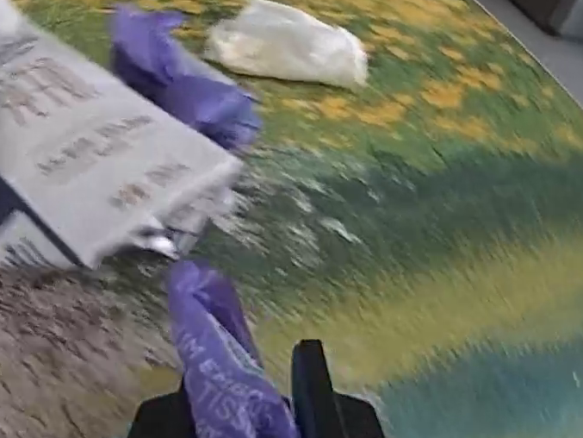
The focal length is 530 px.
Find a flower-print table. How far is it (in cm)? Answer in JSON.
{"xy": [478, 239], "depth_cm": 19.2}
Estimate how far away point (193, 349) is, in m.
0.096
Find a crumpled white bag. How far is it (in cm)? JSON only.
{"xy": [287, 40], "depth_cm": 23.3}
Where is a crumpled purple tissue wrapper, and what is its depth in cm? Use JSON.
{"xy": [230, 412], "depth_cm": 8.8}
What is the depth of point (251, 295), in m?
0.155
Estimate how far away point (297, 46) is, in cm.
23.2
